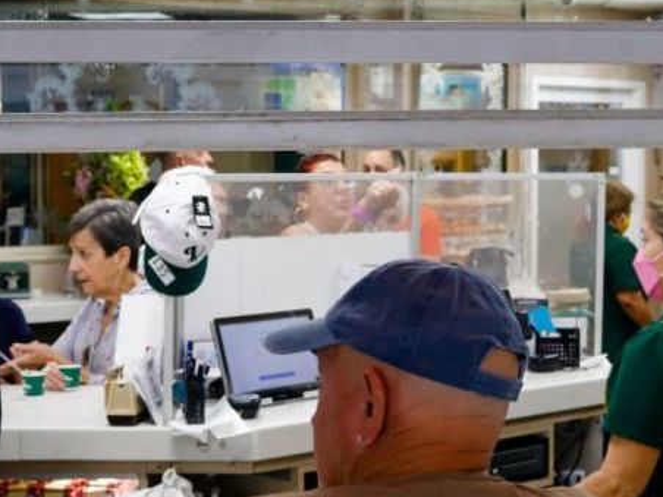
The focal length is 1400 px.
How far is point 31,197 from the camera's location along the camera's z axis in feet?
27.9

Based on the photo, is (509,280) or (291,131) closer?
(291,131)

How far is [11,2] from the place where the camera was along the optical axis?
6.97ft

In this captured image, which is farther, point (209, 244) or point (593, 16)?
point (209, 244)

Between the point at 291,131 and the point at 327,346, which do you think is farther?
the point at 291,131

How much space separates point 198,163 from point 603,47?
362cm

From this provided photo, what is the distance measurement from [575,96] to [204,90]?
4.34 metres

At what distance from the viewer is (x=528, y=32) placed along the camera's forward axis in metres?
2.06

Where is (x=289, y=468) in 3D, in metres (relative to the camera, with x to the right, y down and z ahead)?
(-0.13, 0.68, 4.37)

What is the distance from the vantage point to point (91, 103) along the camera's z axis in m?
2.13

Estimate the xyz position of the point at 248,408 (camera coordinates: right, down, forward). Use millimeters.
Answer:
(-261, 505, 4451)

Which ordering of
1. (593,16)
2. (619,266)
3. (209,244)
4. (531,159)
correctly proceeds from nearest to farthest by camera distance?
(593,16) < (209,244) < (619,266) < (531,159)

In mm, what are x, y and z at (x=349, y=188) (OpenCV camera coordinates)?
(72, -231, 5393)

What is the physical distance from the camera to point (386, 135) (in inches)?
80.4

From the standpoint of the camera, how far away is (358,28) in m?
2.06

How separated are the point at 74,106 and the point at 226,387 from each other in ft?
8.48

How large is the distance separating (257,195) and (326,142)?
10.3 feet

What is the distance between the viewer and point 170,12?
210cm

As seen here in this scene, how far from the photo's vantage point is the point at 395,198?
5528 mm

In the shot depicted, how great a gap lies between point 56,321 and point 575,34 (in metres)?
6.23

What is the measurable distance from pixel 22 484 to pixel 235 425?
71cm

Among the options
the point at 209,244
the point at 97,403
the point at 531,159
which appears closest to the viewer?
the point at 209,244

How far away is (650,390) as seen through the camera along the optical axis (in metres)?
2.78
